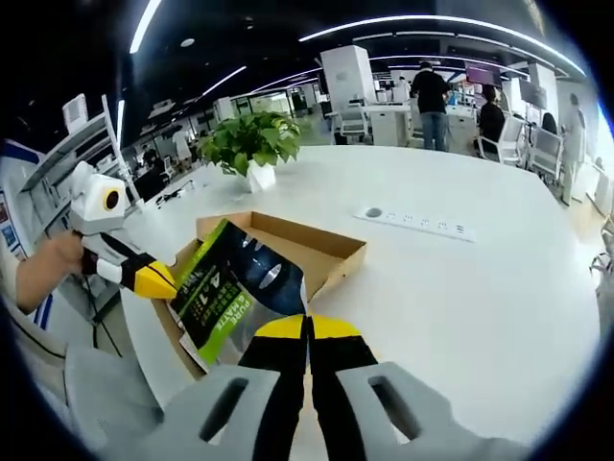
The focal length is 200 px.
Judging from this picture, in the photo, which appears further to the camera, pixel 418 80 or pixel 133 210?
pixel 418 80

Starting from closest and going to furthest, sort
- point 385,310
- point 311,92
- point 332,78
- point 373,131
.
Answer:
point 385,310, point 373,131, point 332,78, point 311,92

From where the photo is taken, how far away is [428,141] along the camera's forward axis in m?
2.120

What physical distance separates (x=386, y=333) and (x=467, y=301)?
14.5 cm

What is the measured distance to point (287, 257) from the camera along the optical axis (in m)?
0.384

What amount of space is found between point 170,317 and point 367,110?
326.2cm

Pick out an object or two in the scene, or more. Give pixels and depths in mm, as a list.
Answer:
- potted plant [251,144]: 603 mm
- white desk [460,288]: 247 mm

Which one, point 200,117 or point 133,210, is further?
point 200,117

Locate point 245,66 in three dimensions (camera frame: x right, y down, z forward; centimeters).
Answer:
(-165.7, -428.3, 395.4)

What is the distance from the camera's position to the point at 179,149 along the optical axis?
4420 millimetres

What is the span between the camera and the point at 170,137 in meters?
4.885

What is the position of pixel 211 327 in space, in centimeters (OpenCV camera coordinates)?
(-8.9, 9.3, 15.7)

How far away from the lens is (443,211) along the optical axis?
408mm

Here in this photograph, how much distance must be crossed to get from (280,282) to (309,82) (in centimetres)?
652.2

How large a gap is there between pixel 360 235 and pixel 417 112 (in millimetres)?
2737

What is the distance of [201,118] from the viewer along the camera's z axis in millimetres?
5348

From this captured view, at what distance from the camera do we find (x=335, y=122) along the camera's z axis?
10.775 ft

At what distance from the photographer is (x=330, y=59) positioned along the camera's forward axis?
399.2 centimetres
